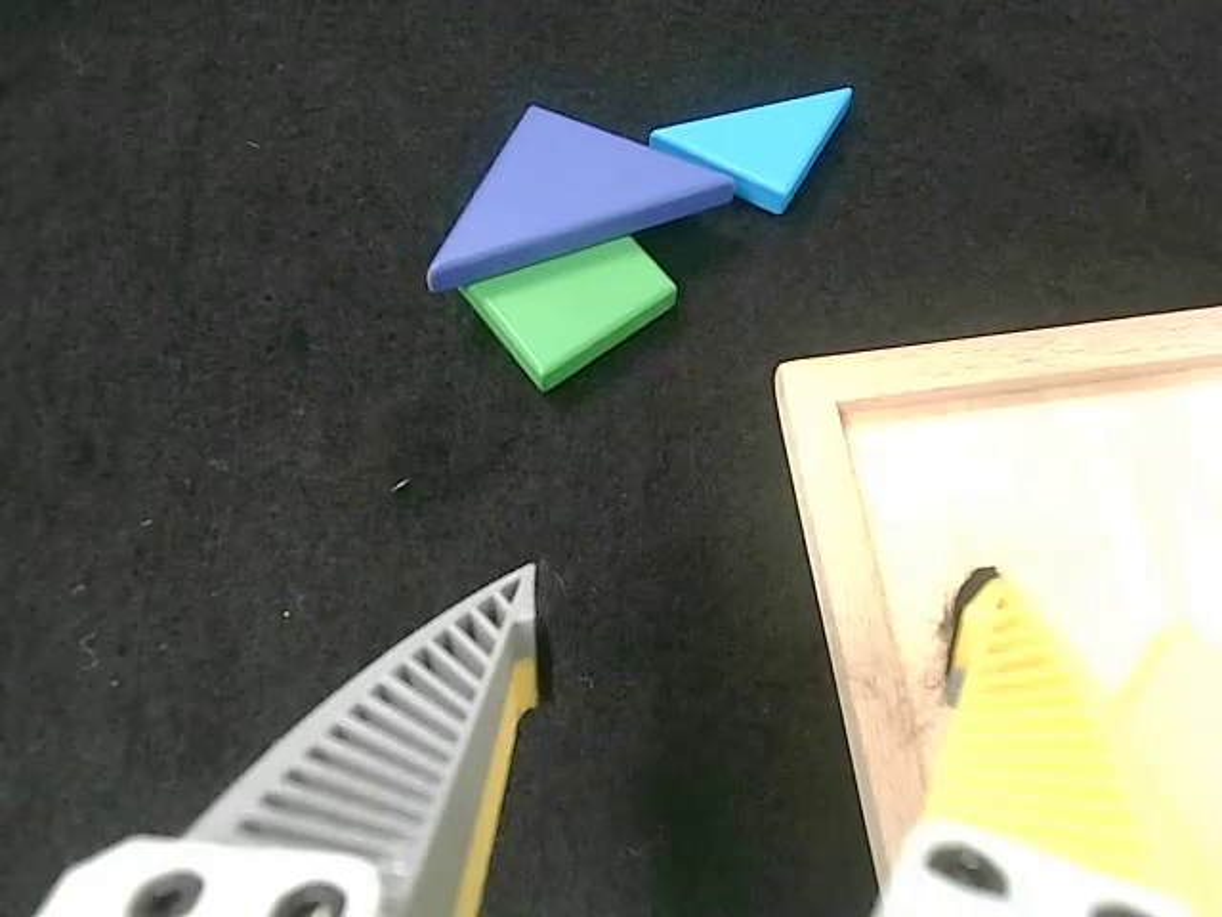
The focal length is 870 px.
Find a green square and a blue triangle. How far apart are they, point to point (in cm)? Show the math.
Green square: pixel (573, 310), depth ≈ 17.6 cm
Blue triangle: pixel (762, 144), depth ≈ 18.8 cm
Offset across the image ≈ 5.5 cm
Depth offset = 18.8 - 17.6 = 1.2 cm
Distance = √(offset across the image² + depth offset²) = √(5.5² + 1.2²) = 5.6 cm
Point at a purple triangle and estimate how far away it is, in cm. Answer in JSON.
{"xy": [573, 191], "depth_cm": 17.5}
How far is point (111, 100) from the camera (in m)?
0.208
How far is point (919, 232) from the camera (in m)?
0.190
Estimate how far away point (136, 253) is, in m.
0.194
